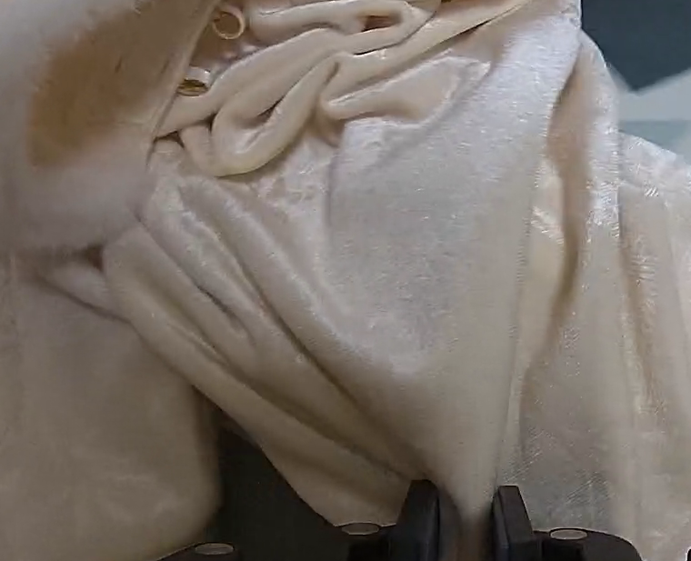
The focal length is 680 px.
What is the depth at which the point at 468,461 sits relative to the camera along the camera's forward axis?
12.2cm

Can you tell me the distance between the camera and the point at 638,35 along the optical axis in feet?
0.796

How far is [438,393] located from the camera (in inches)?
4.90

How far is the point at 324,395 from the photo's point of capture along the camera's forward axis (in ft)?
0.447

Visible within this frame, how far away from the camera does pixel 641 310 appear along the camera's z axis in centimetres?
14.3

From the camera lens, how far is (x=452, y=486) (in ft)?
0.399

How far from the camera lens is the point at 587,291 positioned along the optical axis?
0.467 ft

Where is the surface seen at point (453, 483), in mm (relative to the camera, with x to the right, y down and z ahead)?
(20, 38, 122)

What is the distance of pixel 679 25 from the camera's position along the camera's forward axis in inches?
9.50

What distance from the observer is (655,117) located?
21.8cm
